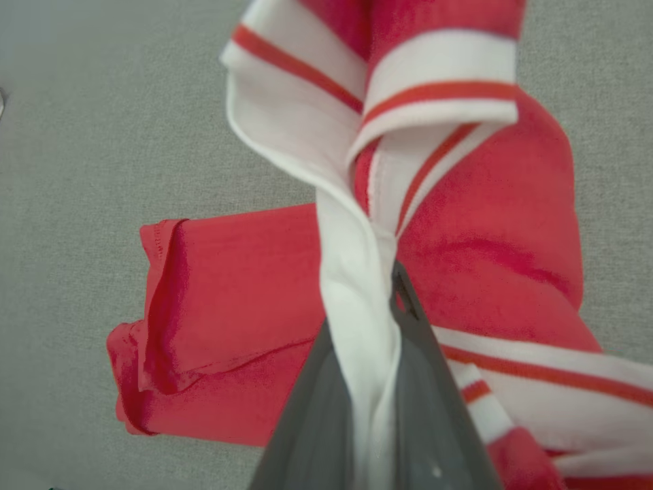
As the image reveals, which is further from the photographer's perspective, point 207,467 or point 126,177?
point 126,177

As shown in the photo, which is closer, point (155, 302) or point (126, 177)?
point (155, 302)

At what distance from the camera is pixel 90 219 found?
292mm

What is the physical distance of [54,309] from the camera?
0.29 m

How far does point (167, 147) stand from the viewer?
0.905 feet

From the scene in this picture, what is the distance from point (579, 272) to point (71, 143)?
0.42 meters

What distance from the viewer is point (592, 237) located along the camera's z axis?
155 mm

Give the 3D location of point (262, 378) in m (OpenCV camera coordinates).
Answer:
(-0.037, 0.078, 0.199)

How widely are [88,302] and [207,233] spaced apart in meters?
0.13

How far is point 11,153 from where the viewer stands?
1.235 ft

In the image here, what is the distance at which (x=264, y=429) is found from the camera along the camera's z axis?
0.632ft

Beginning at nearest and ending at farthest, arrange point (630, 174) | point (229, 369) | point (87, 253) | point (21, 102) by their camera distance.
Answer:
point (630, 174) → point (229, 369) → point (87, 253) → point (21, 102)

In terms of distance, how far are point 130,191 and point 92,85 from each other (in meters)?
0.16

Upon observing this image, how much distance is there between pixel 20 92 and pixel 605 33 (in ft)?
1.90

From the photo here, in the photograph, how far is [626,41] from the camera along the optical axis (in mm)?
171

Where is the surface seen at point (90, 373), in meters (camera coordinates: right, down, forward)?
(-0.176, 0.096, 0.262)

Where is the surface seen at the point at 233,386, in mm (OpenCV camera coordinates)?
(-55, 84, 204)

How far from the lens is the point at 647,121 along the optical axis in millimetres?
158

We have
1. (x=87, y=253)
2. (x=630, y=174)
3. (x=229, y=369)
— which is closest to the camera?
(x=630, y=174)

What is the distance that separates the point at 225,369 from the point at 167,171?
0.517 ft

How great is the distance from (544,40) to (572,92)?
0.132 feet

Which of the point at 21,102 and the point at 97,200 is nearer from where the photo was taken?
the point at 97,200

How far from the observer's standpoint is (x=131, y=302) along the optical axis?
25.4cm
